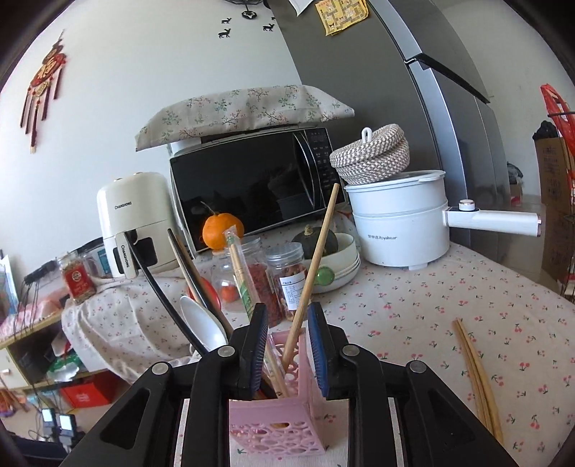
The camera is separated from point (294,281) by 32.8 cm.
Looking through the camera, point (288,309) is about 34.7 cm away.
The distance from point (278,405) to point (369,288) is 32.1 cm.
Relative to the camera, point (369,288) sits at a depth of 38.4 cm.
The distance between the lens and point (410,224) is 35.6 cm.
